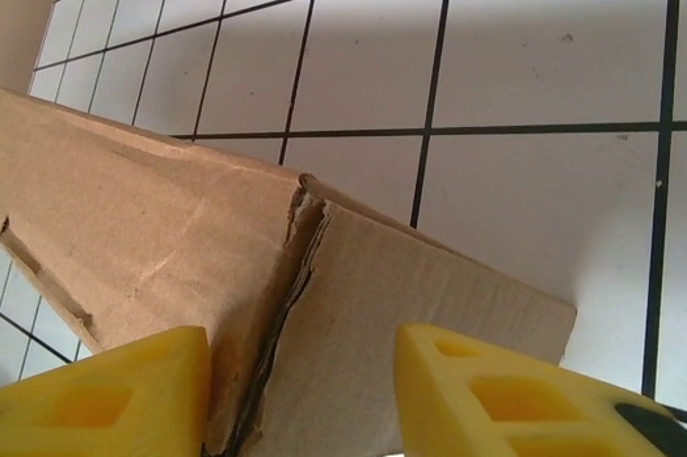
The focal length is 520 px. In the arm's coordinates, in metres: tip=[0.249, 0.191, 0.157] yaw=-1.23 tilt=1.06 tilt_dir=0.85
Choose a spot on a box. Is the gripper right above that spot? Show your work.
Box: pixel (134, 220)
Spot straight below the gripper: (302, 352)
Gap right in the image ≈ -0.046 m
Gap up in the image ≈ 0.032 m
Image right, in the arm's axes = (cos(yaw), sin(yaw)) = (cos(-1.23), sin(-1.23)) = (0.334, -0.942)
Image up, in the arm's axes = (-sin(yaw), cos(yaw)) = (0.942, 0.334)
Move = gap right × image right + gap up × image up = -0.046 × (0.334, -0.942) + 0.032 × (0.942, 0.334) = (0.015, 0.054) m
Goal = tip + move = (0.249, 0.191) + (0.015, 0.054) = (0.264, 0.245) m
Length of the move = √(0.015² + 0.054²) = 0.056 m
Lined up (within 0.02 m)? 0.056 ≥ 0.02, so no
